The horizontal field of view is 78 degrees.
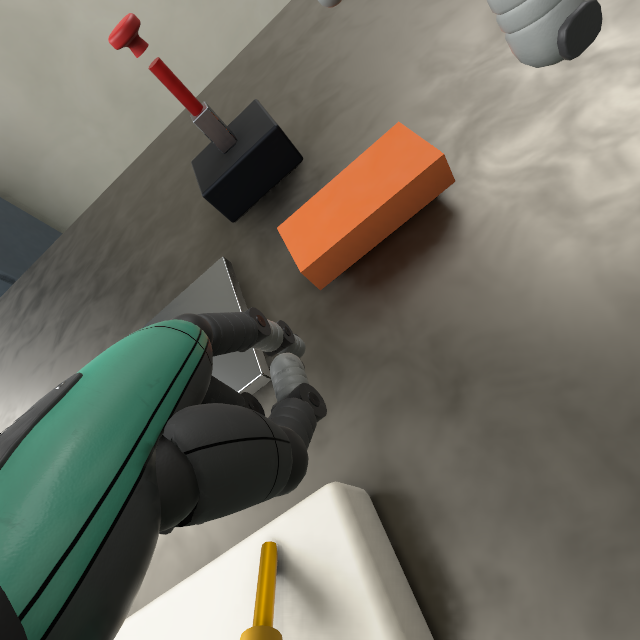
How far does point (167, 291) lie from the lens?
0.519 m

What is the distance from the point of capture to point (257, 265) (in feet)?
1.431

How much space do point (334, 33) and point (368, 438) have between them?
0.594 metres

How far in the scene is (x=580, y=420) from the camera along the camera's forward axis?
8.43 inches

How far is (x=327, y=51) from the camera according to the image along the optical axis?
572 mm

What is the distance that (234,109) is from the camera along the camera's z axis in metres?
0.666

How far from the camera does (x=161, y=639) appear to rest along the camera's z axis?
0.797ft

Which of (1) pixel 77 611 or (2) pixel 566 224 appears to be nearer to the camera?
(1) pixel 77 611

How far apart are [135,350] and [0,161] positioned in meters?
2.491

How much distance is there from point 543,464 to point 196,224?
0.500 metres

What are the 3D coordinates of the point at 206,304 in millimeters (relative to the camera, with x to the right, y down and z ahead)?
(-123, -17, 430)

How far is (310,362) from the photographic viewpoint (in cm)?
33.4

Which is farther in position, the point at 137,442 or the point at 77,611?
the point at 137,442

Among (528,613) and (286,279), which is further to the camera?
(286,279)

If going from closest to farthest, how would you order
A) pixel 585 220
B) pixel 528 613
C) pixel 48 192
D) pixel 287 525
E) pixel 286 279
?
1. pixel 528 613
2. pixel 287 525
3. pixel 585 220
4. pixel 286 279
5. pixel 48 192

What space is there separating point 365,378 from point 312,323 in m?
0.080

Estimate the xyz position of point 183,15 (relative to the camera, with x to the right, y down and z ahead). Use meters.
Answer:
(-0.622, -1.387, 1.803)

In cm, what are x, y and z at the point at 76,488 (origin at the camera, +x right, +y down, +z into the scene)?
(-4.3, 3.0, 7.0)

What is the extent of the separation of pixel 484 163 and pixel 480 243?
0.080 m

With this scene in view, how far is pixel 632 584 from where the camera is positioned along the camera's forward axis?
0.177 m

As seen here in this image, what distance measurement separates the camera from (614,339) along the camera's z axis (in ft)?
0.729

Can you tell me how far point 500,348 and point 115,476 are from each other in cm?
23.7

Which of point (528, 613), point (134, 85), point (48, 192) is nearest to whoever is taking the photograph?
point (528, 613)
